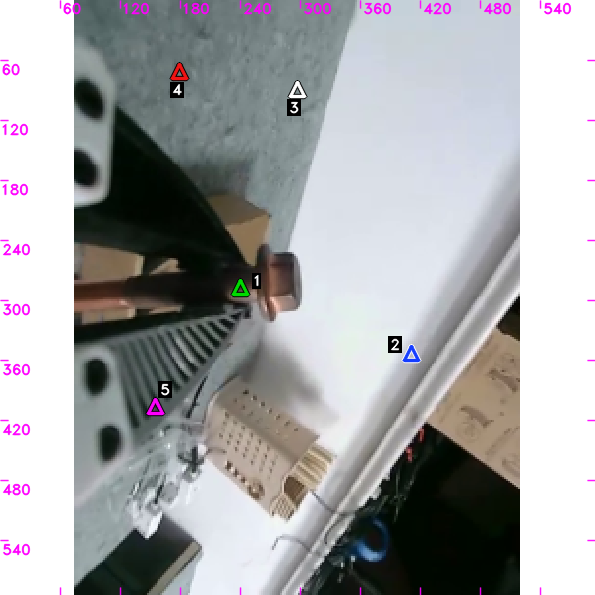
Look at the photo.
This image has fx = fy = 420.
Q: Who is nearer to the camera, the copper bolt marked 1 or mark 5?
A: Should be mark 5.
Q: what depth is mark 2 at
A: Approximately 54.2 cm.
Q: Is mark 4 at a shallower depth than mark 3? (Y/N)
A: Y
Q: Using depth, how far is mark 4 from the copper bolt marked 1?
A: Around 20.6 cm.
